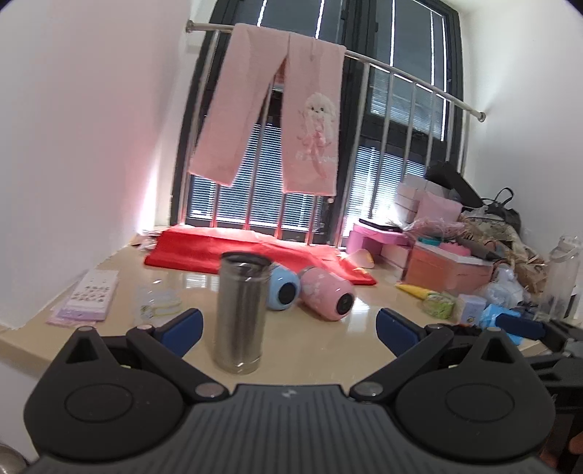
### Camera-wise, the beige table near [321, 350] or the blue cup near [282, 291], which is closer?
beige table

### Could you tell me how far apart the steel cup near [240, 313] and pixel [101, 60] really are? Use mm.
548

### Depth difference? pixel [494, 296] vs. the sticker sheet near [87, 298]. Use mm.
211

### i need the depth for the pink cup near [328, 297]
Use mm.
494

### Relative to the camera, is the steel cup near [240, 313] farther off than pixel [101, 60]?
no

